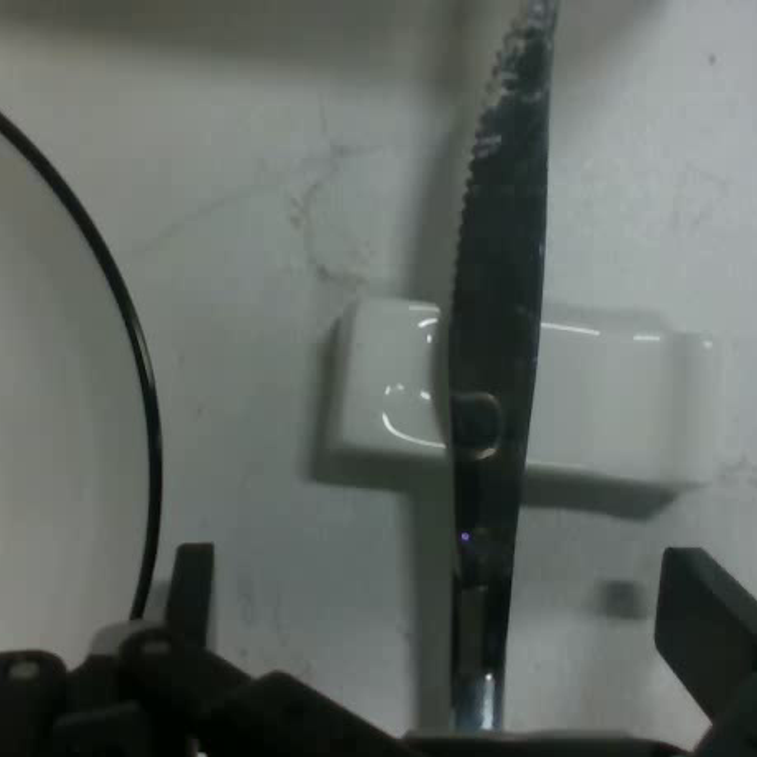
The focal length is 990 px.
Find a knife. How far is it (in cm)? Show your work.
Pixel: (497, 305)
Edges: (449, 360), (535, 367)
Size in pixels = sqrt((535 - 449)**2 + (367 - 360)**2) = 86 px
Physical size ~ 1.6 cm
Depth = focal length * physical size / size in pixels = 990 * 1.6 / 86 = 18.4 cm
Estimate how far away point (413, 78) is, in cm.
21.0
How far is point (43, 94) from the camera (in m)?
0.209
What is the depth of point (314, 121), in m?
0.209
